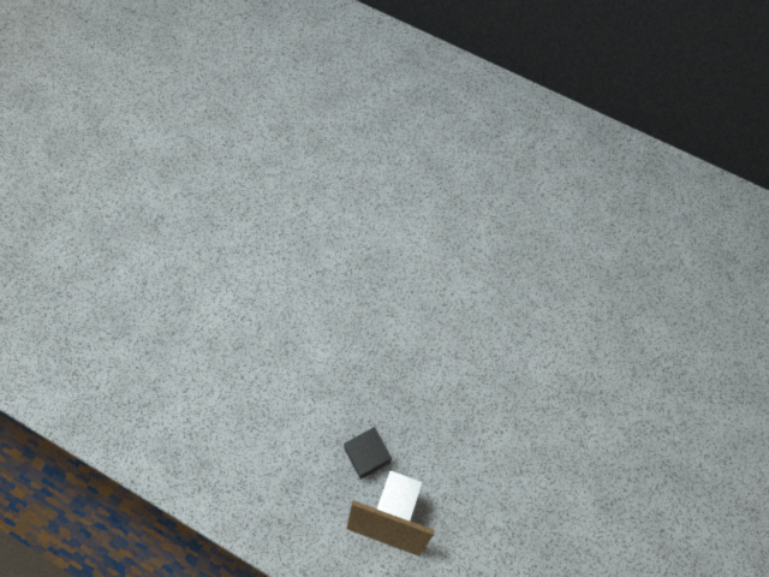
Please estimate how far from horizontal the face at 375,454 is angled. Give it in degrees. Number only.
0
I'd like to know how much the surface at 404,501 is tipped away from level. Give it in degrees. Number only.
0
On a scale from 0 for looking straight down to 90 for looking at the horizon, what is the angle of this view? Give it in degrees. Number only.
22
